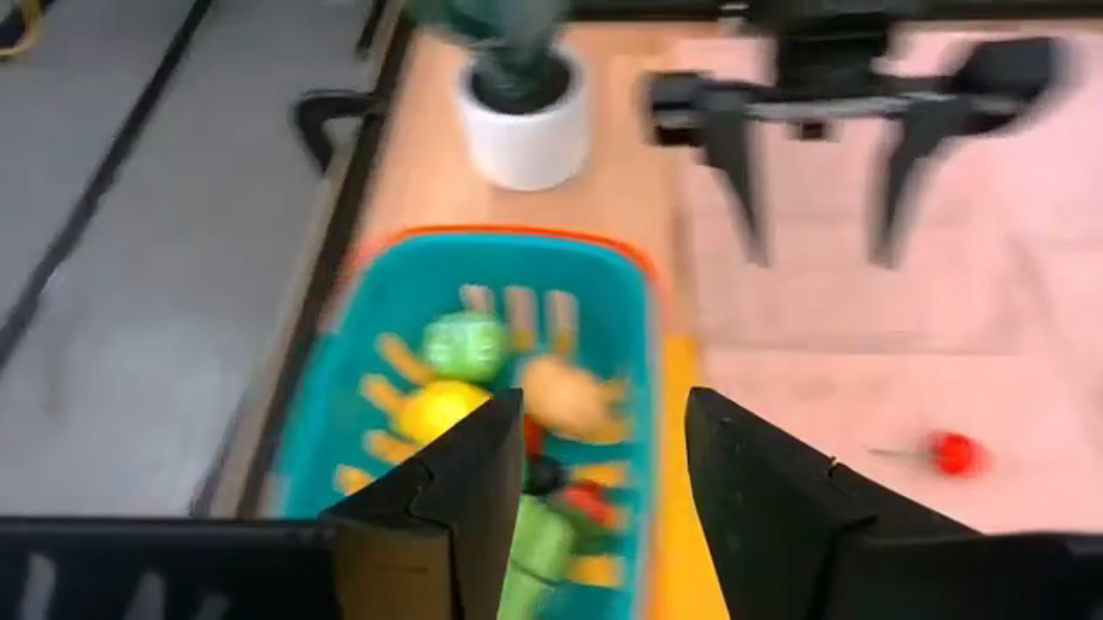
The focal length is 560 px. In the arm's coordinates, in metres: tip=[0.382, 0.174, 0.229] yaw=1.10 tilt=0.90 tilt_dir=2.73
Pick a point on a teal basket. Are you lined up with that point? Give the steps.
Teal basket: at (438, 260)
Where the gripper would land if lowered vertically: (605, 562)
Gap right in the picture ≈ -0.089 m
Gap up in the picture ≈ 0.153 m
Picture right, in the arm's axes = (cos(yaw), sin(yaw)) = (cos(1.10), sin(1.10)) = (0.454, 0.891)
Picture up, in the arm's axes = (-sin(yaw), cos(yaw)) = (-0.891, 0.454)
Move = gap right * picture right + gap up * picture up = -0.089 * (0.454, 0.891) + 0.153 * (-0.891, 0.454) = (-0.177, -0.010) m
Goal = tip + move = (0.382, 0.174) + (-0.177, -0.010) = (0.205, 0.164) m
Distance to move = sqrt((-0.177)^2 + (-0.010)^2) = 0.177 m
Lined up (within 0.02 m)? 0.177 >= 0.02, so no
